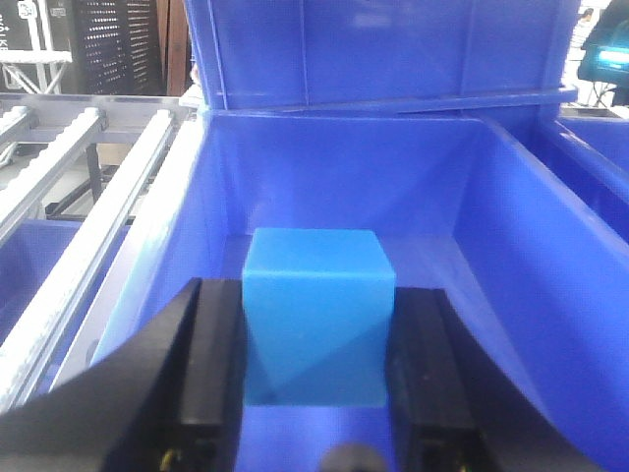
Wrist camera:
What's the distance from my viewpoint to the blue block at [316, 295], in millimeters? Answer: around 111 mm
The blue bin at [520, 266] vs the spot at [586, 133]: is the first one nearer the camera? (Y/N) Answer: Y
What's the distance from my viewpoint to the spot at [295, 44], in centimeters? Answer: around 55.8 cm
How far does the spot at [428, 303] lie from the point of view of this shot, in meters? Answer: around 0.107 m
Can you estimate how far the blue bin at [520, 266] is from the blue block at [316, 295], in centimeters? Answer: around 43.0 cm
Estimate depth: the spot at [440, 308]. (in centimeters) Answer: around 10.5 cm
